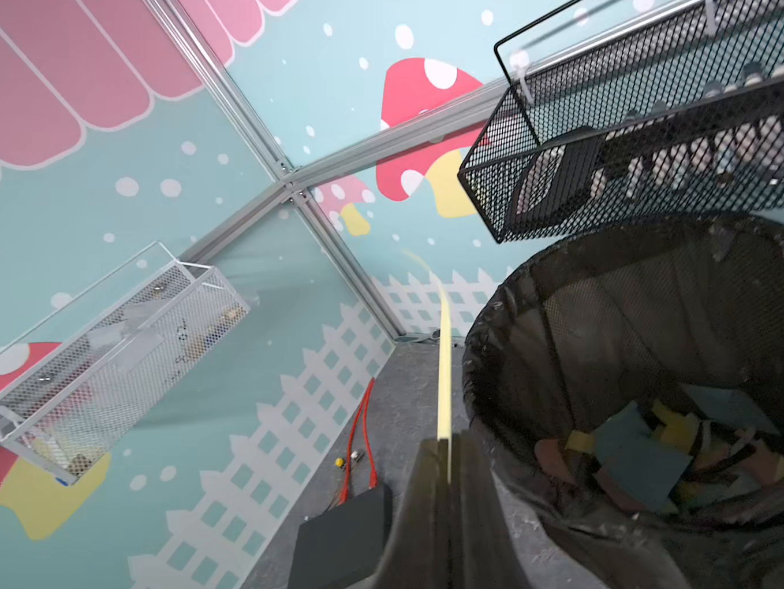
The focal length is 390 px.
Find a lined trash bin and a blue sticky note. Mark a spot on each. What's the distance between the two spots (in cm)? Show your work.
Lined trash bin: at (647, 308), depth ~ 40.9 cm
Blue sticky note: at (728, 405), depth ~ 40.4 cm
Offset in the image plane ~ 12.4 cm
Depth offset = 40.9 - 40.4 = 0.5 cm
Straight-line distance = sqrt(offset in the image plane**2 + depth offset**2) = sqrt(12.4**2 + 0.5**2) = 12.4 cm
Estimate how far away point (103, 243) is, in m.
0.57
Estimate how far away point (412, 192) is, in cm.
65.1
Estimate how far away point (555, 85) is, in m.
0.41
